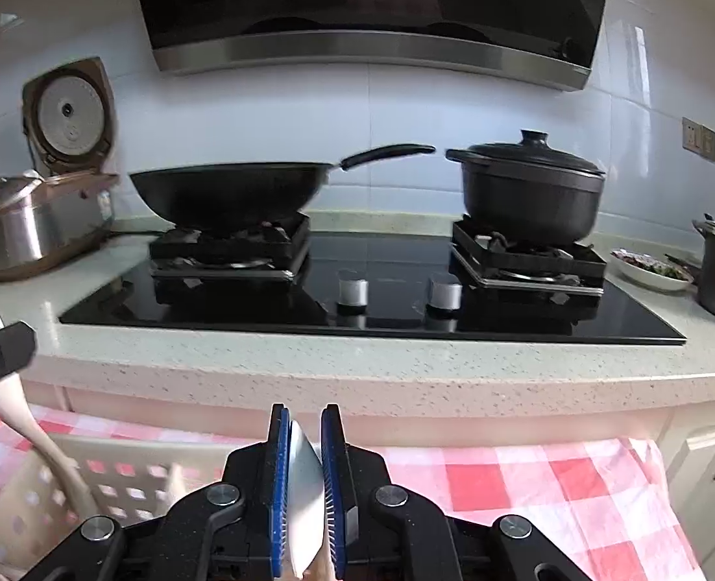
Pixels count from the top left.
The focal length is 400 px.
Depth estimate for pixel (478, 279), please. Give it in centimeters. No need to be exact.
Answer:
Pixel (478, 279) sits about 54cm away.
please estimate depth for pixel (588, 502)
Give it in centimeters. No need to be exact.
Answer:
Around 29cm.
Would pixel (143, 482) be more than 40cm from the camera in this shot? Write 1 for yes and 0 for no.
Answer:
0
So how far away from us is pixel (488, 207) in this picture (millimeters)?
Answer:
I'd say 552mm.
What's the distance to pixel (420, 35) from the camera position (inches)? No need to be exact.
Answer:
The camera is 26in from pixel (420, 35).
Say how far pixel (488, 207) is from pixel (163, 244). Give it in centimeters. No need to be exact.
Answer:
It's about 47cm.
